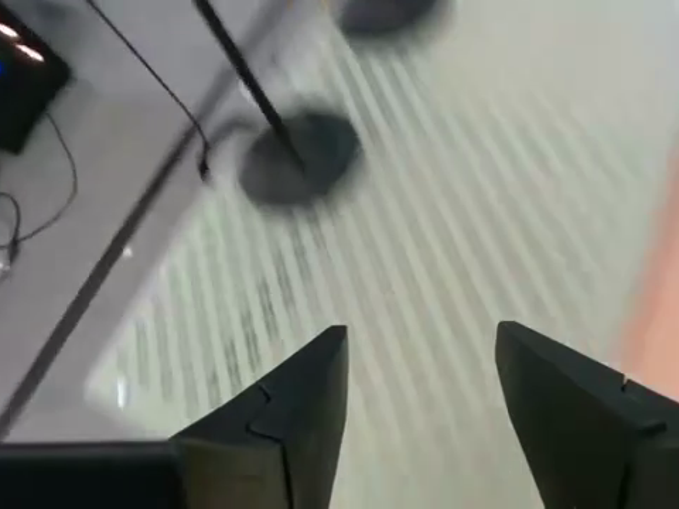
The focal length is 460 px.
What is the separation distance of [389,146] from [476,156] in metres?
0.045

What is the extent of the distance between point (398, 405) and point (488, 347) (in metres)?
0.045

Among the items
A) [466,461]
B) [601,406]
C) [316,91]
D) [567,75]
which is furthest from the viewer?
[316,91]

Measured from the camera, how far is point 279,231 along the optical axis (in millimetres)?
239

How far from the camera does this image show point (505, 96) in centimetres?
22.9

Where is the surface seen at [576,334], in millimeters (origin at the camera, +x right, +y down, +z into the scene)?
(95, 32, 175)

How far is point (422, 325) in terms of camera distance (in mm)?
197

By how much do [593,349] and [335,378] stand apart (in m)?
0.132

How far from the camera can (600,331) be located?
0.173 metres

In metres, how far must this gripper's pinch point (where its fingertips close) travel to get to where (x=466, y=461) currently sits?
0.092

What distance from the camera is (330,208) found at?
0.771 feet

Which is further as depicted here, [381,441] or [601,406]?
[381,441]

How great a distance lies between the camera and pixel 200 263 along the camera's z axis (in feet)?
0.804

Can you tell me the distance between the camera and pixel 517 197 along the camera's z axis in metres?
0.206

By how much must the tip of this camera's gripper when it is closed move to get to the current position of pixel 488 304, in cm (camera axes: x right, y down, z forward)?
(4.5, 0.1, 8.4)

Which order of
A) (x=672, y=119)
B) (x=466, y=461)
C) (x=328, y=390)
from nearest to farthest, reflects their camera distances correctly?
1. (x=328, y=390)
2. (x=466, y=461)
3. (x=672, y=119)

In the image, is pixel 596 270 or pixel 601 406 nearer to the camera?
pixel 601 406

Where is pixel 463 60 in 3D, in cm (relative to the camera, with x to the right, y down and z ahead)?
(6.8, -10.7, 24.7)

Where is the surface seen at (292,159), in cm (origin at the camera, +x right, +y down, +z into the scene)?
(-2.4, -4.9, 23.8)

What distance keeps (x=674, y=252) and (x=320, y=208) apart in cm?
25.2

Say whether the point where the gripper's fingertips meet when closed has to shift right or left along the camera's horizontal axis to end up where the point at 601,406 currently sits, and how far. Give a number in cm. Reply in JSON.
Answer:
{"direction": "right", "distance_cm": 1.8}

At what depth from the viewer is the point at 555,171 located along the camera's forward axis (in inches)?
8.08

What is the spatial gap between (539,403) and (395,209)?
0.152 meters

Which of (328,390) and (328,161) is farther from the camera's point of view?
(328,161)

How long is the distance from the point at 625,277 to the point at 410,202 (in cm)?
10.0

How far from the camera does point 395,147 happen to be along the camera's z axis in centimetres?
23.8

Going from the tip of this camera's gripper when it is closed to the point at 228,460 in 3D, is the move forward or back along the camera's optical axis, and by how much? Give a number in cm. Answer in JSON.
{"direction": "back", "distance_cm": 6.4}
